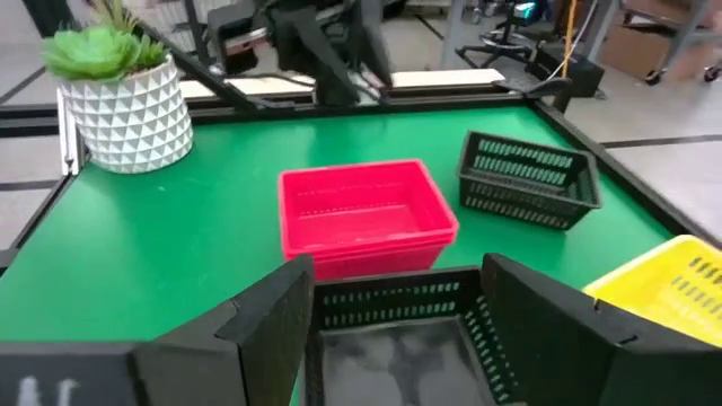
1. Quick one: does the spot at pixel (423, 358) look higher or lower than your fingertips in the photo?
In the photo, the spot at pixel (423, 358) appears lower than the fingertips.
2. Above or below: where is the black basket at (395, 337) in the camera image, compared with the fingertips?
The black basket at (395, 337) appears below the fingertips in the camera image.
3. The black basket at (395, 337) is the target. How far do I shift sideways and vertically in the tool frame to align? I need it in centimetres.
Move 1.6 cm to the right and 15.7 cm down.
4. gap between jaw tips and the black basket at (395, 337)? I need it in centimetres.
Around 22.0 cm to the black basket at (395, 337).
